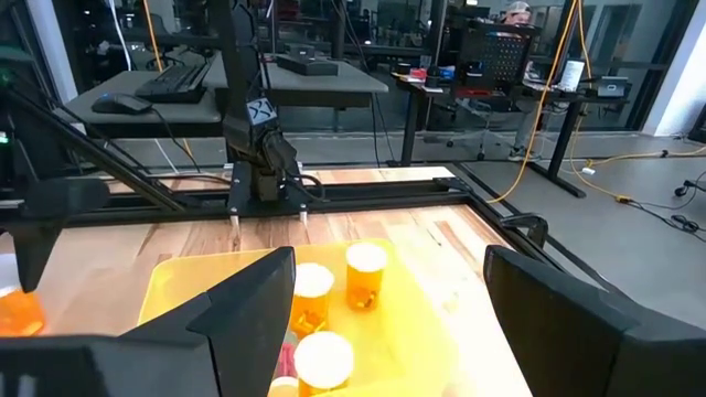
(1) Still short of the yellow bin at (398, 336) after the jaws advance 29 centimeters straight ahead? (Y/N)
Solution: N
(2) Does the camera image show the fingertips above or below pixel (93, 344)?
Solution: The fingertips appear above pixel (93, 344) in the camera image.
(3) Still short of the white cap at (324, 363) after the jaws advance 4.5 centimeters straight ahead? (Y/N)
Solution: Y
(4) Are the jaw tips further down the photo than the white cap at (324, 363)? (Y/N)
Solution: N.
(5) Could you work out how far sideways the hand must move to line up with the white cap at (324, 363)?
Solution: Estimate: 3.7 centimeters left.
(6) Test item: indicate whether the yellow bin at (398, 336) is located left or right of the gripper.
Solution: The answer is right.
